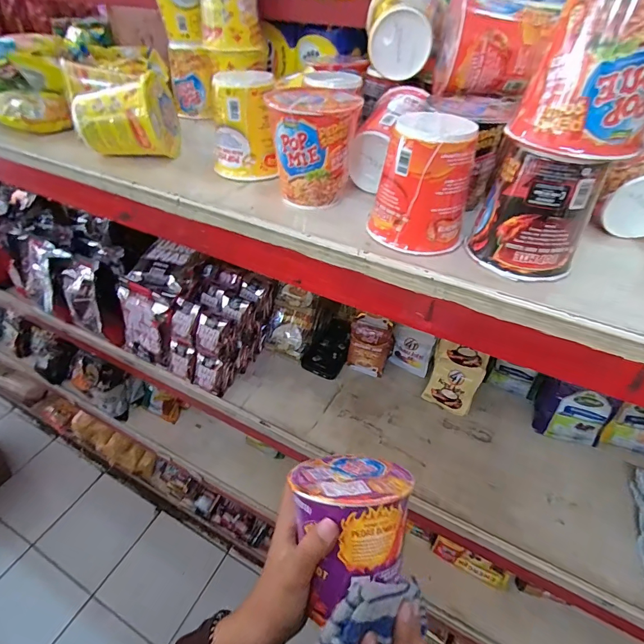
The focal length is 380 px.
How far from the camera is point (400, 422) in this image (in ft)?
2.284

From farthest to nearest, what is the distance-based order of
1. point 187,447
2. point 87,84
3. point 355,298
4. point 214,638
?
point 187,447, point 87,84, point 355,298, point 214,638

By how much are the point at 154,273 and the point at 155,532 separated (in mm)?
1124

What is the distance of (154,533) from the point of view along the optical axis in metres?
1.387

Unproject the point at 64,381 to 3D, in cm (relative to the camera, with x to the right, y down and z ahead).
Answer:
(-82.3, 19.2, 121.5)

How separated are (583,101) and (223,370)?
62.8 centimetres

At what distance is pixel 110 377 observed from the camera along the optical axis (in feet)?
3.487

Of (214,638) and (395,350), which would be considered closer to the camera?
(214,638)

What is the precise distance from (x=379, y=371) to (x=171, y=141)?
1.785ft

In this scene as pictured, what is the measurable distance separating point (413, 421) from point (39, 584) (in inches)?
60.72

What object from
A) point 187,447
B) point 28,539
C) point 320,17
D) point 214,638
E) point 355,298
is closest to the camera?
point 214,638

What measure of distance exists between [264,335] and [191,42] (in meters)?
0.537

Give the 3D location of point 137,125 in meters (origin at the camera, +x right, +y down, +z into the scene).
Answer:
(-0.239, -0.255, 0.493)

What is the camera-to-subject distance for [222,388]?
0.727 m

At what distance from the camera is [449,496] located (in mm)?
590

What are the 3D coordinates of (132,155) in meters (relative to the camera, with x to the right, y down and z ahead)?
(-0.266, -0.233, 0.533)

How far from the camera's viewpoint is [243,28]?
1.963ft

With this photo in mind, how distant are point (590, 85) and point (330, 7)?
0.552 m

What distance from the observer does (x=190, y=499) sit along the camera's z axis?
135.1cm

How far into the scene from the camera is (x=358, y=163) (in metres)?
0.480

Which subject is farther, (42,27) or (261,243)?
(42,27)

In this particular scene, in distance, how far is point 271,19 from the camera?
670mm

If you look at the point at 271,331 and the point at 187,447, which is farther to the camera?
the point at 187,447
